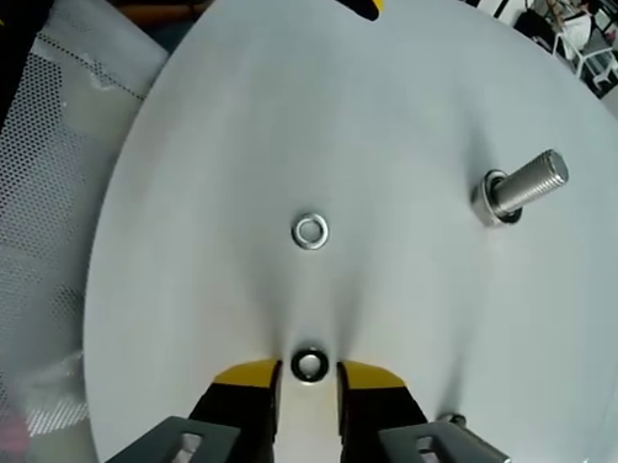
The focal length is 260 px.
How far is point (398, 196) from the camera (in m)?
0.138
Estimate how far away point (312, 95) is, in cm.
15.3
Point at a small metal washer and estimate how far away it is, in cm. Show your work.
Pixel: (310, 218)
Opposite edges: (292, 231), (328, 231)
Size in the image = 328 - 292 = 36 px
Actual size: about 1.8 cm
Distance from the camera = focal length * actual size / size in the image = 260 * 1.8 / 36 = 13.0 cm
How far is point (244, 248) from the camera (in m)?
0.134
